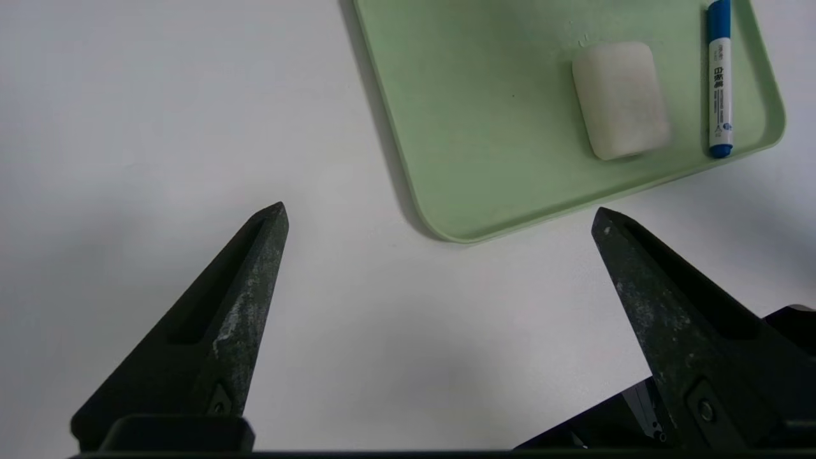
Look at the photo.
(1) If you had to point to where the blue cap seen at <721, 150> is, would you point left or right of centre?
Solution: Right.
(2) If a curtain were drawn across the photo starting from the right edge, would the blue cap seen at <721, 150> be hidden before the centre is?
Solution: Yes.
(3) In which direction, left or right, would the white soap bar travel across the frame if it were brought toward the middle?
Solution: Left.
